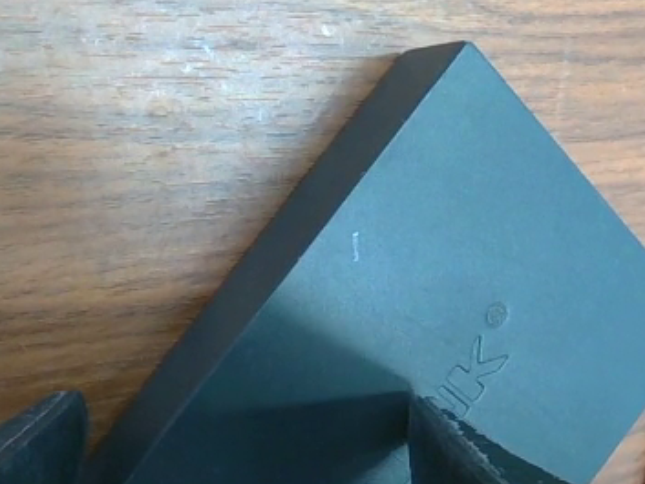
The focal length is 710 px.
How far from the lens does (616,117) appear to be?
19.2 cm

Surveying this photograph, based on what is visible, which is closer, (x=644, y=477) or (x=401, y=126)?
(x=401, y=126)

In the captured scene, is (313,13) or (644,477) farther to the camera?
(644,477)

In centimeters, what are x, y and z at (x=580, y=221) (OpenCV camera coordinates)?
(5.6, -0.4, 15.9)

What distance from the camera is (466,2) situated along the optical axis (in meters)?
0.17

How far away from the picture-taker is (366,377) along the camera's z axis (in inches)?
5.69

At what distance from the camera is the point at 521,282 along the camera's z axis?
0.15 m

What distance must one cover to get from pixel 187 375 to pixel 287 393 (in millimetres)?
20

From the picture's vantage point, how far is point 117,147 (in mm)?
143

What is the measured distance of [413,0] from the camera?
16.4 cm

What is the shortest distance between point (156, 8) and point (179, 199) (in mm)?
38

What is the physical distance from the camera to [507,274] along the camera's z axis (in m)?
0.15

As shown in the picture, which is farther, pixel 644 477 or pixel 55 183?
pixel 644 477

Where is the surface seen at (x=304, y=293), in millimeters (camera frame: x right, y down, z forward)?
(-4, 10, 137)

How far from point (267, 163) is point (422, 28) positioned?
1.86 inches

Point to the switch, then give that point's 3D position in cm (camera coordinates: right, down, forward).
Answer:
[419,344], at (2.0, 2.1, 14.8)

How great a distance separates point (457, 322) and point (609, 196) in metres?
0.07

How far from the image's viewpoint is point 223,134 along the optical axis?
0.15m
